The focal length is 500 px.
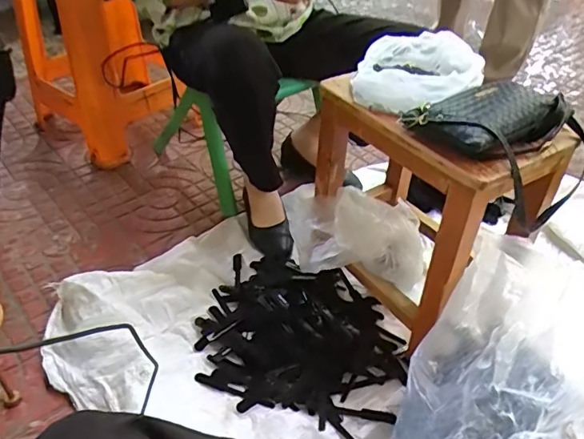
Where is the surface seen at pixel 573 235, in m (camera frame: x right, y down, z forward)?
(0.570, 0.032, 1.019)

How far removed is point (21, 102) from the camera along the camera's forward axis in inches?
56.68

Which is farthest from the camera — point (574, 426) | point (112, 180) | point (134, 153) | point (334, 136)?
point (134, 153)

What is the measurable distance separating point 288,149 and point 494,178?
697 mm

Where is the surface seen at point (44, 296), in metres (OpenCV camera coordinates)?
(-0.454, 0.140, 0.920)

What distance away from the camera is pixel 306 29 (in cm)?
100.1

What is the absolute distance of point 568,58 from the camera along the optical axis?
173.0 centimetres

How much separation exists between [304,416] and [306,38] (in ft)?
2.29

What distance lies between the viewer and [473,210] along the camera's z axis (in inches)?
24.41

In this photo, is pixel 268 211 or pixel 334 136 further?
pixel 268 211

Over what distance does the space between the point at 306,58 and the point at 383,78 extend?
360mm

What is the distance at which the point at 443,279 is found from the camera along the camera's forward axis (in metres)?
0.70

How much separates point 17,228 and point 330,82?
768 millimetres

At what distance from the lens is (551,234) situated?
3.364 feet

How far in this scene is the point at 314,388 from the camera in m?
0.79

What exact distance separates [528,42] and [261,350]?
989 millimetres

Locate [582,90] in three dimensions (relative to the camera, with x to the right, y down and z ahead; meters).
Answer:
(0.887, -0.393, 1.537)

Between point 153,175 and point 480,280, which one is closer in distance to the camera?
point 480,280

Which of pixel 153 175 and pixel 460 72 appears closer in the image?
pixel 460 72

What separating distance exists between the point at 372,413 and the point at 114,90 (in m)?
0.87

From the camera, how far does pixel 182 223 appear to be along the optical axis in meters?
1.11

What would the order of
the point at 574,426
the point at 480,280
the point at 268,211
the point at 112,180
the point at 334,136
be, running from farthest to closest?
the point at 112,180 → the point at 268,211 → the point at 334,136 → the point at 480,280 → the point at 574,426

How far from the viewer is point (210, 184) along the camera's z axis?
1.19 metres
